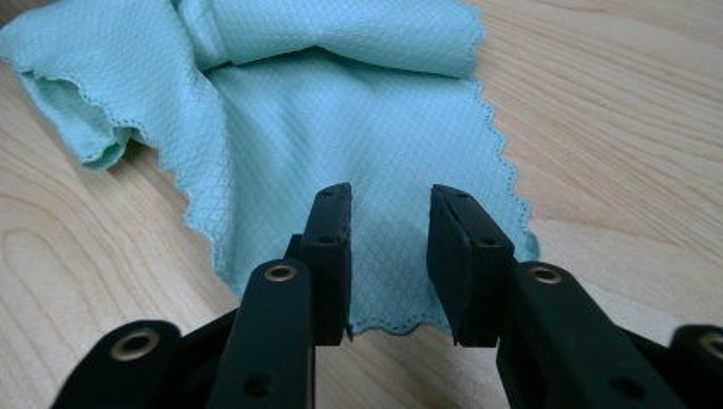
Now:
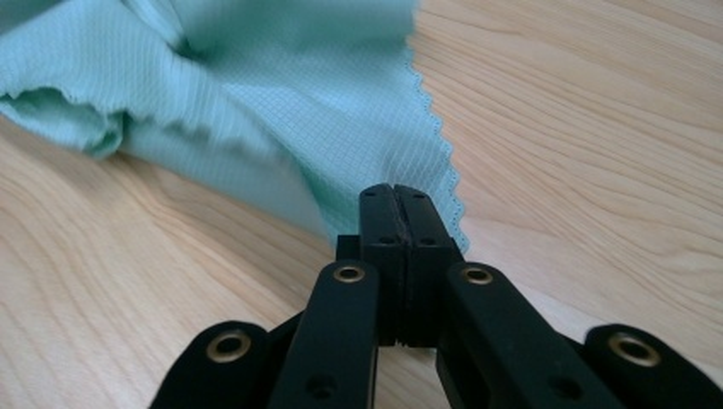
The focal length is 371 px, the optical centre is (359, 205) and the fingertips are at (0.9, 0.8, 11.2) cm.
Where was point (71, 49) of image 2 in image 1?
[101, 39]
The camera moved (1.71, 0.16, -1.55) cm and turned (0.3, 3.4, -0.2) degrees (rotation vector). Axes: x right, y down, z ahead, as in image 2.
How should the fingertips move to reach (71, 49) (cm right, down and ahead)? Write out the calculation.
Same point in image 1: (101, 39)
Lens distortion: small
Without the rotation = (101, 39) rotated by (-0.3, -3.4, 0.2) degrees = (68, 33)
Shift in y = 33 − 49 = -16 px
Pixels from centre = 33 − 205 = -172 px
Depth = (focal length × move down − pixels from centre × move ahead) ÷ shift = (371 × 0.16 − (-172) × (-1.55)) ÷ (-16) = (59.36 − 266.6) ÷ (-16) = -207.24 ÷ (-16) = 13.0 cm
Right of the camera = (x − centre x) × depth ÷ focal length = (71 − 359) × 13.0 ÷ 371 = -10.1 cm
Down from the camera = (y − centre y) × depth ÷ focal length = (49 − 205) × 13.0 ÷ 371 = -5.5 cm
From the fingertips = (right, down, depth) − fingertips = (-10.1, -5.5, 13.0) − (0.9, 0.8, 11.2) = (-11.0, -6.3, 1.8) cm
Would closing now pinch that exact spot? no
